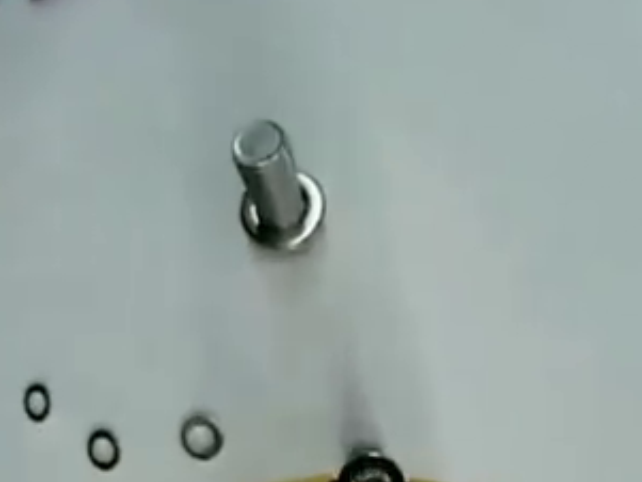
Operator: Estimate the distance from the camera to the large upright bolt located at column 274, row 186.
(a) 153 mm
(b) 86 mm
Robot: (a) 153 mm
Operator: Is the distance from the camera to the point at column 617, row 323 greater than the distance to the point at column 173, row 188?
(a) Yes
(b) No
Robot: (b) No
Operator: Between the point at column 504, row 242 and the point at column 274, row 205, which is at greater depth?
(a) the point at column 274, row 205
(b) the point at column 504, row 242
Robot: (b) the point at column 504, row 242
Operator: the point at column 504, row 301 further than 130 mm from cam
(a) Yes
(b) No
Robot: (a) Yes
Operator: Camera-to-point at column 508, row 461 range?
(a) 88 mm
(b) 159 mm
Robot: (b) 159 mm
Operator: I'd like the distance from the camera to the point at column 594, row 118.
(a) 390 mm
(b) 219 mm
Robot: (b) 219 mm
